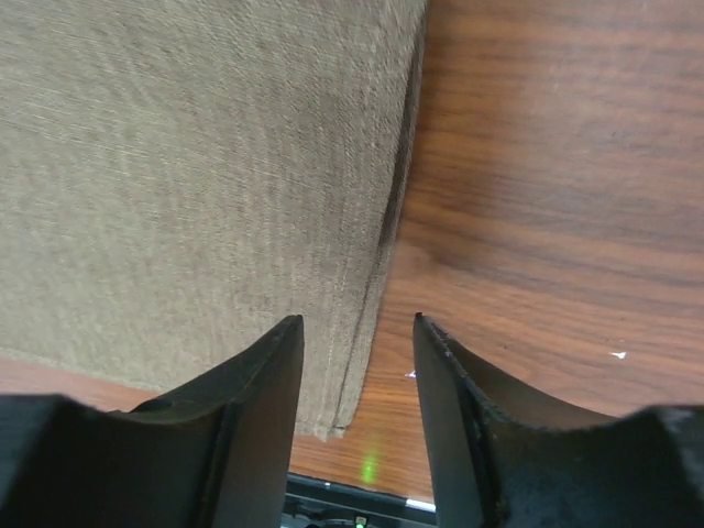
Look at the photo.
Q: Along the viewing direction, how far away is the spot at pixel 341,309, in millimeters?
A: 183 mm
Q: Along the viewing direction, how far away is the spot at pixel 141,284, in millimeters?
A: 194 mm
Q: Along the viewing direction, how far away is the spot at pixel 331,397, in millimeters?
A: 235 mm
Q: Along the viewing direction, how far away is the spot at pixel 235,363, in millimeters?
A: 99 mm
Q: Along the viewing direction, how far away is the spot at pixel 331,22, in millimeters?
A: 107 mm
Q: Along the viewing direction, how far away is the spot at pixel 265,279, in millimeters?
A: 178 mm
